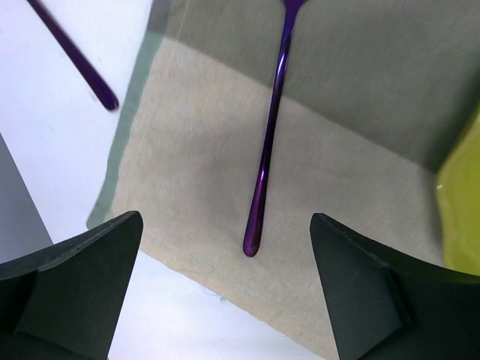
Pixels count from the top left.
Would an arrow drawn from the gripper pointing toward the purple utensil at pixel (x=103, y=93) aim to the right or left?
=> left
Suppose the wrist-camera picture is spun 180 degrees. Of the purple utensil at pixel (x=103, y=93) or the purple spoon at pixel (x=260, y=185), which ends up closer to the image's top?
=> the purple spoon
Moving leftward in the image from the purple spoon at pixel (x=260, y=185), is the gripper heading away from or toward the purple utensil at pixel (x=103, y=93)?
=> toward
